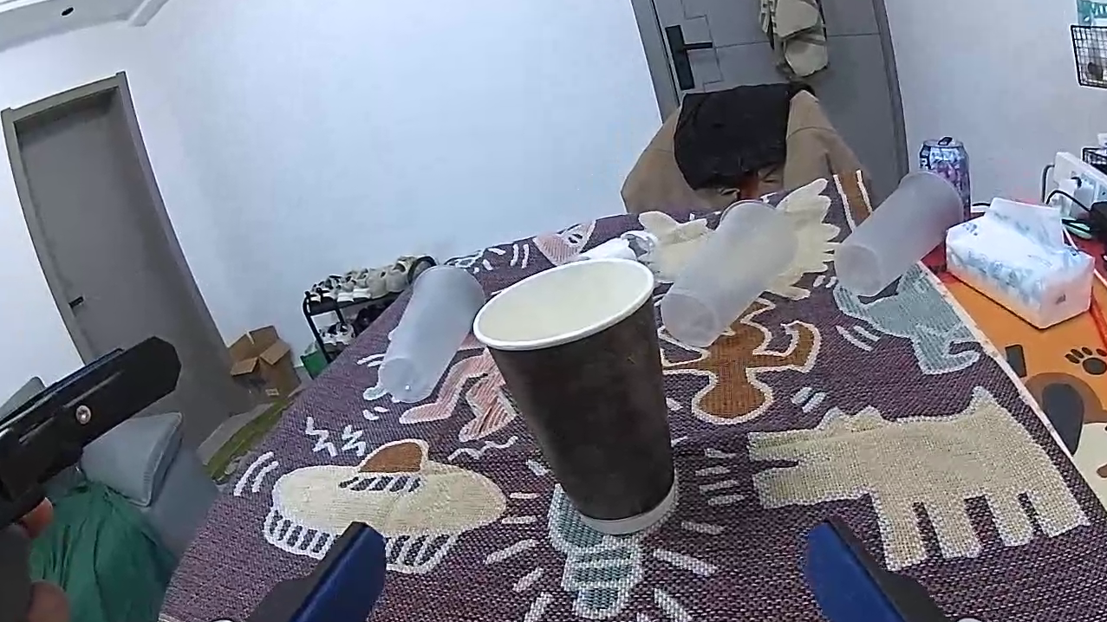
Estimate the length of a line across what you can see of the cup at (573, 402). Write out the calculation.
True span ~ 14.3 cm
Opposite edges: (559, 266), (587, 524)
Span in the image = sqrt((587 - 559)**2 + (524 - 266)**2) = 260 px
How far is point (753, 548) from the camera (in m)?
0.256
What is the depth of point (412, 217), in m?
2.070
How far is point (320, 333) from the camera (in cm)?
223.0
